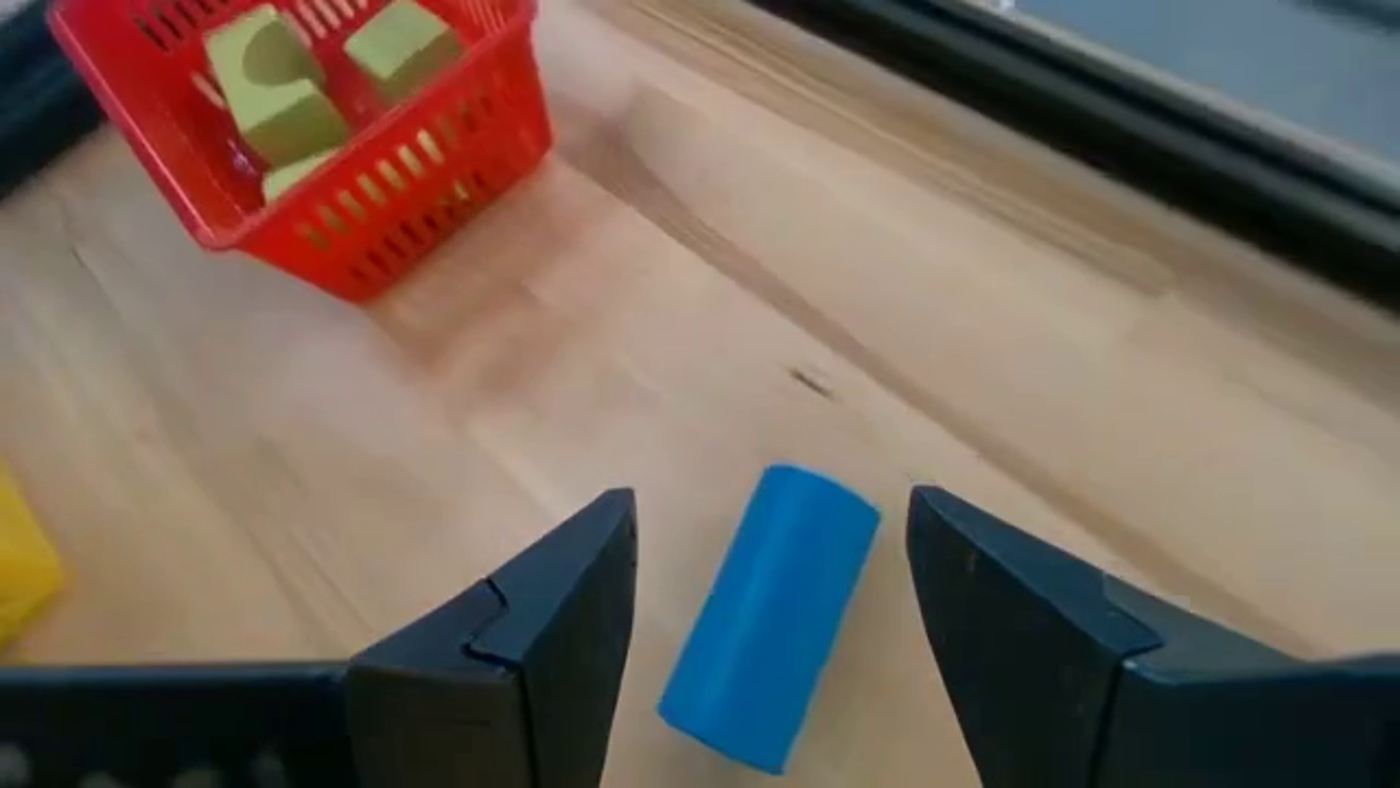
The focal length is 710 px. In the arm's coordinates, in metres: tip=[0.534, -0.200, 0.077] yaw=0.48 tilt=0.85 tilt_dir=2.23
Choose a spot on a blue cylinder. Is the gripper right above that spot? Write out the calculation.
Blue cylinder: pixel (764, 618)
Spot straight below the gripper: (814, 592)
Offset right in the image ≈ -0.011 m
Offset up in the image ≈ -0.006 m
Image right, in the arm's axes = (cos(yaw), sin(yaw)) = (cos(0.48), sin(0.48)) = (0.887, 0.462)
Image up, in the arm's axes = (-sin(yaw), cos(yaw)) = (-0.462, 0.887)
Move = offset right × image right + offset up × image up = -0.011 × (0.887, 0.462) + (-0.006) × (-0.462, 0.887) = (-0.007, -0.010) m
New position = tip + move = (0.534, -0.200) + (-0.007, -0.010) = (0.527, -0.210) m
Length of the move = √((-0.007)² + (-0.010)²) = 0.012 m
Lined up (within 0.02 m)? 0.012 < 0.02, so yes
